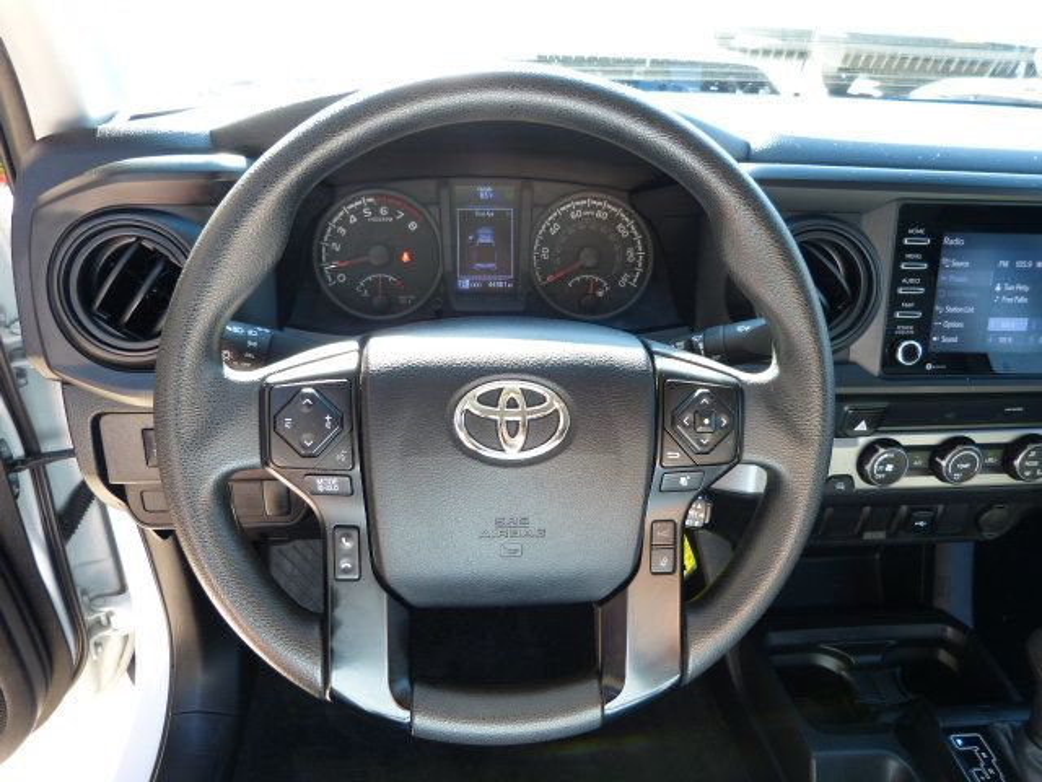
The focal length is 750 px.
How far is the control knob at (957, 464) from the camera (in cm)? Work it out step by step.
Edges: (931, 461), (983, 461)
Actual size ~ 3.9 cm
Apparent size = 983 - 931 = 52 px
Depth = focal length * actual size / apparent size = 750 * 3.9 / 52 = 56.2 cm
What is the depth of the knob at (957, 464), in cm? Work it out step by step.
Edges: (932, 461), (983, 461)
Actual size ~ 3.8 cm
Apparent size = 983 - 932 = 51 px
Depth = focal length * actual size / apparent size = 750 * 3.8 / 51 = 55.9 cm
